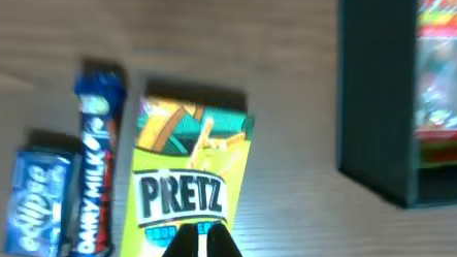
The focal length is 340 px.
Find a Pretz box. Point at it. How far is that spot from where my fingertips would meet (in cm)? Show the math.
Where the fingertips would meet: at (197, 241), depth ≈ 9.5 cm
Pretz box: at (189, 164), depth ≈ 22.7 cm
Forward = object depth - fingertip depth = 22.7 - 9.5 = 13.2 cm
Right of the fingertips ≈ -0.7 cm
Down from the fingertips ≈ -0.6 cm
Total distance = √(forward² + right² + down²) = √(13.2² + (-0.7)² + (-0.6)²) = 13.2 cm
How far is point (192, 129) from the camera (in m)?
0.226
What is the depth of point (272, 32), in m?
0.247
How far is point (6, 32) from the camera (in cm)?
23.1
